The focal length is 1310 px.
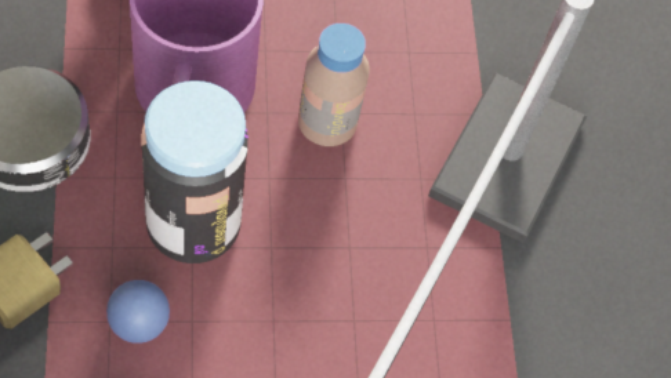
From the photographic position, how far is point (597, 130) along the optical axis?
953mm

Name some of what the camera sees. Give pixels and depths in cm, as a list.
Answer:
- ball (138, 311): 81.0 cm

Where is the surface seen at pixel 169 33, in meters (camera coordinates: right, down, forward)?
(-0.121, -0.113, 0.945)

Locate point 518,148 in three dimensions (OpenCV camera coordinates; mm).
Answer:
(125, -28, 901)

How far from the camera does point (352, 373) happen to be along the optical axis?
2.777 feet

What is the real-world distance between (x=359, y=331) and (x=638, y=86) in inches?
11.49

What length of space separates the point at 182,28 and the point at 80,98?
10.5 cm

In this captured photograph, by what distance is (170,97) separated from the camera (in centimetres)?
77.2

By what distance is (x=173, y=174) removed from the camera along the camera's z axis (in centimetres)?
76.7

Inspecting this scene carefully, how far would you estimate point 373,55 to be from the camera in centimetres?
96.4

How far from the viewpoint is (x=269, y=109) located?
0.933m

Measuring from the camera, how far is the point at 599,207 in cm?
92.3

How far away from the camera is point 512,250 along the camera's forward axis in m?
0.901
